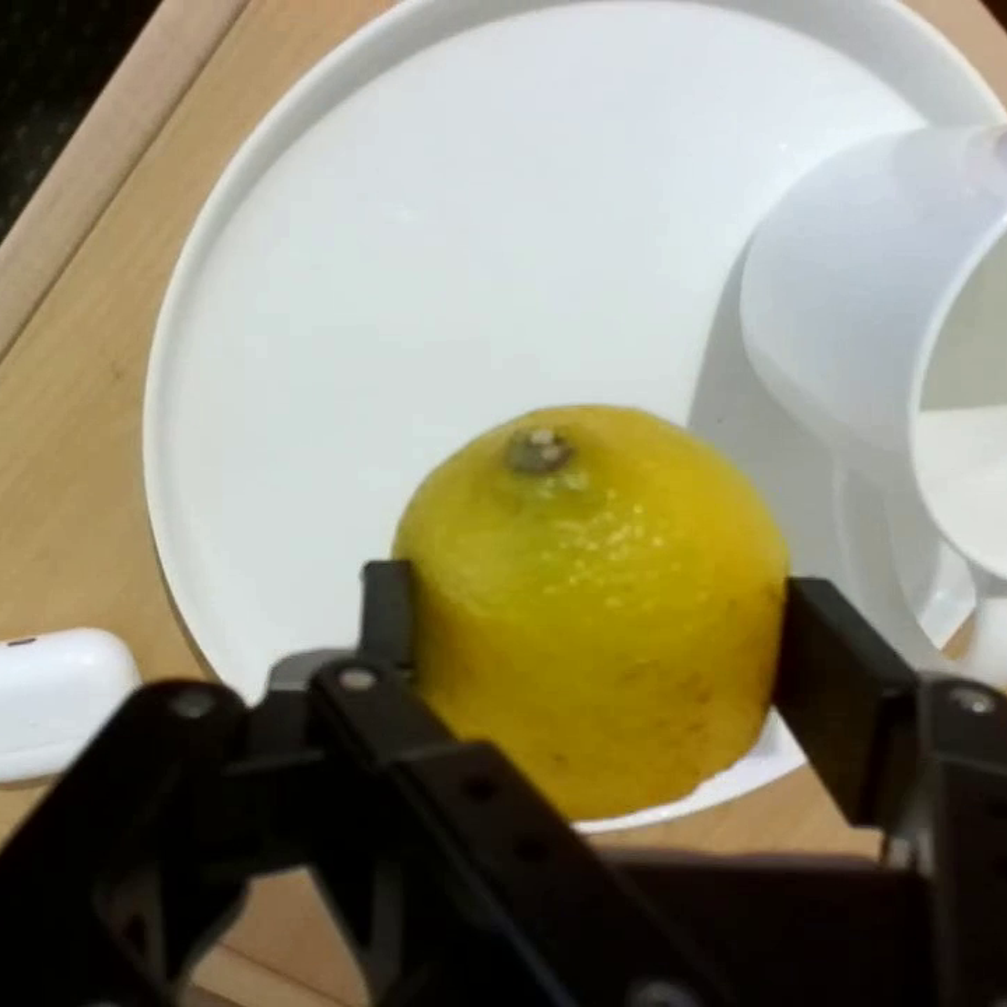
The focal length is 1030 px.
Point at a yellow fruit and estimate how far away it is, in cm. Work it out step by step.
Pixel: (588, 540)
Edge pixels: (566, 407), (633, 810)
Apparent size = √((633 − 566)² + (810 − 407)²) = 409 px
Physical size ≈ 6.4 cm
Depth = focal length × physical size ÷ apparent size = 1030 × 6.4 ÷ 409 = 16.1 cm
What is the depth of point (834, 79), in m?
0.281
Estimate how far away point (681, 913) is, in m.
0.087
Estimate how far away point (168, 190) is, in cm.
28.1
